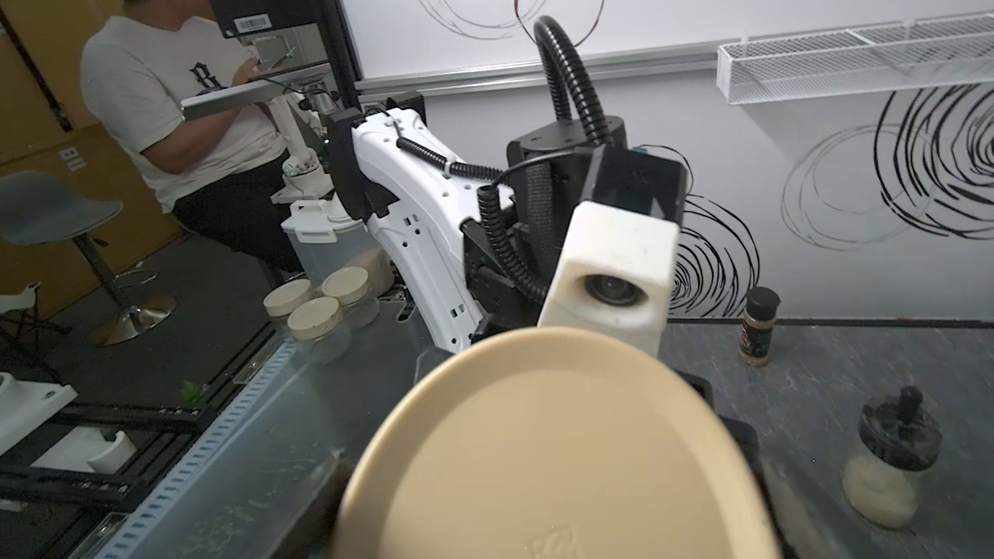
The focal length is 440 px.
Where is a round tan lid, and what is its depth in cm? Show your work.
Pixel: (552, 487)
Edges: (355, 473), (750, 473)
Size in pixels = 750 - 355 = 395 px
Actual size ≈ 6.7 cm
Distance from the camera = focal length · actual size / size in pixels = 440 · 6.7 / 395 = 7.5 cm
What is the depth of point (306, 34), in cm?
81.5
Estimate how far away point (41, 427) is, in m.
0.705
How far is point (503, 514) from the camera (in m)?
0.075
